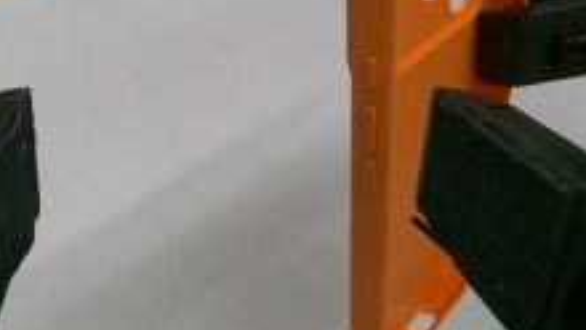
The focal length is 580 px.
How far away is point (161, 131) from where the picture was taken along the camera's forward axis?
344mm

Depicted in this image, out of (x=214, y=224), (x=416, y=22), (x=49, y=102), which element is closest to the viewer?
(x=416, y=22)

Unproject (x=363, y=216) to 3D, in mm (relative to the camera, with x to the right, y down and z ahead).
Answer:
(17, 13, 155)

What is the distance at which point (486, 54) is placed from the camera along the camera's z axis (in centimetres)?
18.3

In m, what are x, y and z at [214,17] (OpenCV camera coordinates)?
(-0.061, -0.114, 0.437)

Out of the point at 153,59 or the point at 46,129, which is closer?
the point at 46,129

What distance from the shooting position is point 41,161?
30.5 cm

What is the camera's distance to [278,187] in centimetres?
33.8

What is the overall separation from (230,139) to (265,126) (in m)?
0.03

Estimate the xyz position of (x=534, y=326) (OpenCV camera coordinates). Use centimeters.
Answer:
(3.0, 2.0, 8.0)

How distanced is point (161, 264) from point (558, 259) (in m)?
0.23

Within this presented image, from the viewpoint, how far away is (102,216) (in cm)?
29.3

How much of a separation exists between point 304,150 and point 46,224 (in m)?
0.16

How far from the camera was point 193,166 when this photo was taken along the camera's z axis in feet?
1.09

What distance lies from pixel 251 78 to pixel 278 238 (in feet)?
0.43

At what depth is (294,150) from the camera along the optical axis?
14.24 inches

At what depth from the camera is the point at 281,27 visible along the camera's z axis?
449mm

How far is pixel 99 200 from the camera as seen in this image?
29.9cm

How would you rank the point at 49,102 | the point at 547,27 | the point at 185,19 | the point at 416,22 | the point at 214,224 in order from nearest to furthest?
the point at 416,22 < the point at 547,27 < the point at 214,224 < the point at 49,102 < the point at 185,19

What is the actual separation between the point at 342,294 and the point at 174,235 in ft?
0.29

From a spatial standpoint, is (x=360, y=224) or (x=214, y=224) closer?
(x=360, y=224)

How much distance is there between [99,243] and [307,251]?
0.355 feet

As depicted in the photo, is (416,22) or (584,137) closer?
(416,22)
